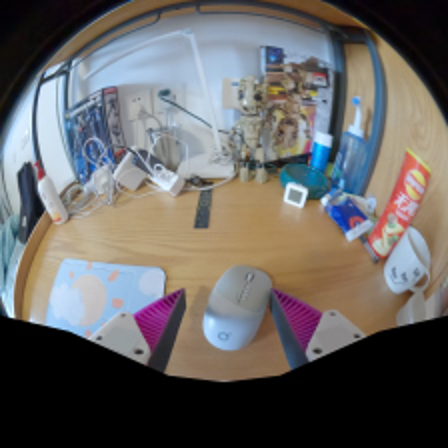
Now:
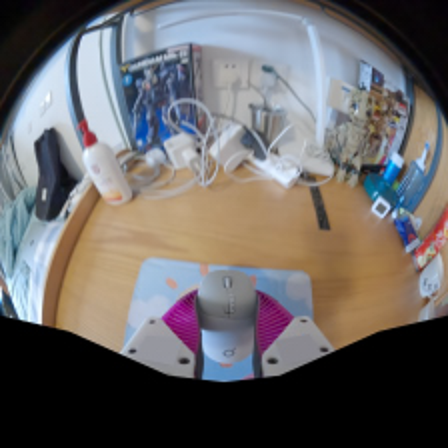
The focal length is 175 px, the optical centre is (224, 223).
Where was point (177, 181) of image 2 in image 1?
[96, 203]
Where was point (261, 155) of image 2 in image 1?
[147, 171]
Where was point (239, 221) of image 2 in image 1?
[123, 228]
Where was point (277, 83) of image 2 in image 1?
[174, 102]
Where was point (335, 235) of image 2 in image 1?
[213, 231]
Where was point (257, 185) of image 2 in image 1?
[150, 198]
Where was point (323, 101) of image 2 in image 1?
[213, 104]
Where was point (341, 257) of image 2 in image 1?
[214, 253]
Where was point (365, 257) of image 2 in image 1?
[256, 252]
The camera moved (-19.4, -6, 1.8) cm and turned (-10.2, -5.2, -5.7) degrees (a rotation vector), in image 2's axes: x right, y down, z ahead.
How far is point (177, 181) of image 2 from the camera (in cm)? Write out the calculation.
In image 1: (96, 203)
Lens distortion: too large to triangulate
Estimated depth ≈ 36.7 cm
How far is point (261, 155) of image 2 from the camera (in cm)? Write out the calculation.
In image 1: (147, 171)
Lens distortion: too large to triangulate
Estimated depth ≈ 32.0 cm
